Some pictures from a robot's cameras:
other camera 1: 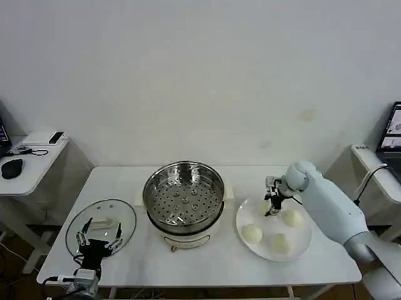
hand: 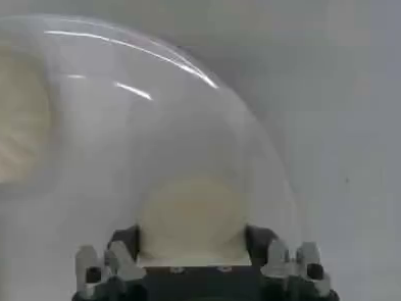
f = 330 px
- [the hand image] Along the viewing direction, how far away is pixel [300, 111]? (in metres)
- I'd say 0.267m.
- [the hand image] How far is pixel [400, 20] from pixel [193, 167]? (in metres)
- Close to 0.230m.
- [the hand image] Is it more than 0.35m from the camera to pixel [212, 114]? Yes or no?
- No
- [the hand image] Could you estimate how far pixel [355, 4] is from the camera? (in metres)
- The camera is 0.293m from pixel [355, 4].
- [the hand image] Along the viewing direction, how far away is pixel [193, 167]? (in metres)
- Somewhere near 0.233m.
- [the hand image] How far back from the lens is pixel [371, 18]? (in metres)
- It's about 0.295m away.
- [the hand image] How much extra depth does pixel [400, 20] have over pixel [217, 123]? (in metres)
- About 0.072m.
